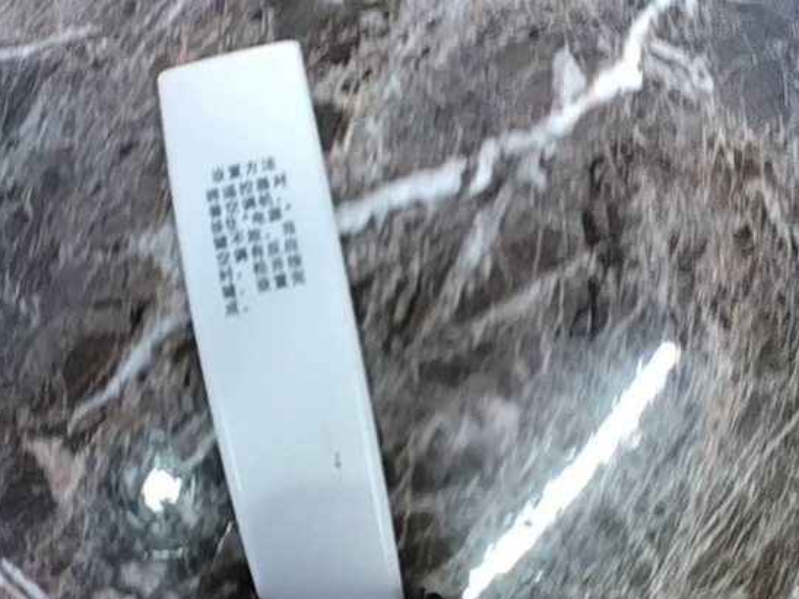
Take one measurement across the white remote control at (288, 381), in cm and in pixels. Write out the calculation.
True size ≈ 2.8 cm
Endpoints: (209, 397), (362, 367)
Apparent size = sqrt((362 - 209)^2 + (397 - 367)^2) = 156 px
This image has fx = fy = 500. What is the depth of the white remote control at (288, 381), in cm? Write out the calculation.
Depth = focal length * true size / apparent size = 500 * 2.8 / 156 = 9.0 cm
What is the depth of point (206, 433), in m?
0.093
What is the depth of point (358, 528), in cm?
8.9
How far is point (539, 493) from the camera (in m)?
0.093
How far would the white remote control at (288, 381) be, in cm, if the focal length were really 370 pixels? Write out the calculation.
Depth = focal length * true size / apparent size = 370 * 2.8 / 156 = 6.6 cm
